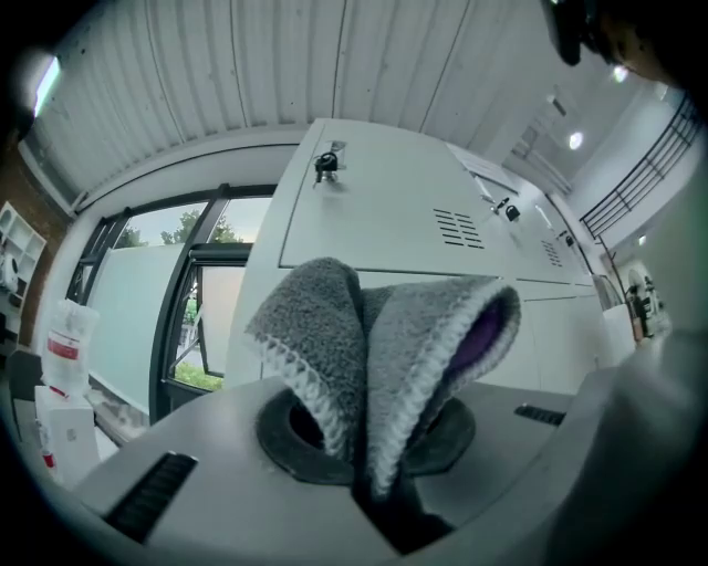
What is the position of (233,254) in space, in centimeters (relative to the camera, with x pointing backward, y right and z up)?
(-87.3, -74.4, 16.0)

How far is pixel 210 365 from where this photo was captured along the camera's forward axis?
2.868 ft

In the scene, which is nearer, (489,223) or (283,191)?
(283,191)

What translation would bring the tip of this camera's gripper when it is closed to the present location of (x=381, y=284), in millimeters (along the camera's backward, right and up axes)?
(-35, 13, 50)

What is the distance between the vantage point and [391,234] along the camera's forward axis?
0.171 m

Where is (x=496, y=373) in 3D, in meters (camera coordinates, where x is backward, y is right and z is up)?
(-0.122, 0.135, -0.089)

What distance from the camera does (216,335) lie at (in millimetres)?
892

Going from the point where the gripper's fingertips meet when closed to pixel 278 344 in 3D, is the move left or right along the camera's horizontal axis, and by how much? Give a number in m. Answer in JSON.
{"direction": "left", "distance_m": 0.033}

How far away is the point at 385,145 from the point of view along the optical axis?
276 mm

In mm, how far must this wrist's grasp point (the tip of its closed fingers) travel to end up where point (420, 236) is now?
139

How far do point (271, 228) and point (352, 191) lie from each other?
0.350 feet

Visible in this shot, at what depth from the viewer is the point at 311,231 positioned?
159 millimetres

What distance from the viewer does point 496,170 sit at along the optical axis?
0.348 m

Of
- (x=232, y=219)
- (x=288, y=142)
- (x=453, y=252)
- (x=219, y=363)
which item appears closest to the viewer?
(x=453, y=252)

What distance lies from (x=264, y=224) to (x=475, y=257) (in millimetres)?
242

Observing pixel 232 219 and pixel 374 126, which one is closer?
pixel 374 126

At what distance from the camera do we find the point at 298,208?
17.1 centimetres

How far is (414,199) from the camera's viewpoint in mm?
205

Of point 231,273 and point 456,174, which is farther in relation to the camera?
point 231,273

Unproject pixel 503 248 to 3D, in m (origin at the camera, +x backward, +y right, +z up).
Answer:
(-0.198, 0.217, 0.049)

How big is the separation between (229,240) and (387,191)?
52.25 inches

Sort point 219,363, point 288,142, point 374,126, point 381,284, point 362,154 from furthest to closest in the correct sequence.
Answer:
1. point 288,142
2. point 219,363
3. point 374,126
4. point 362,154
5. point 381,284

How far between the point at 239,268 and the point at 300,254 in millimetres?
1065

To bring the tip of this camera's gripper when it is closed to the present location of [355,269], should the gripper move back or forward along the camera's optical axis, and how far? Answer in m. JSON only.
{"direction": "forward", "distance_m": 0.038}

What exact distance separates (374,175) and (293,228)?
0.147 m

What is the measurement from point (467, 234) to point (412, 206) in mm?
83

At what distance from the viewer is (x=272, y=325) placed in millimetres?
52
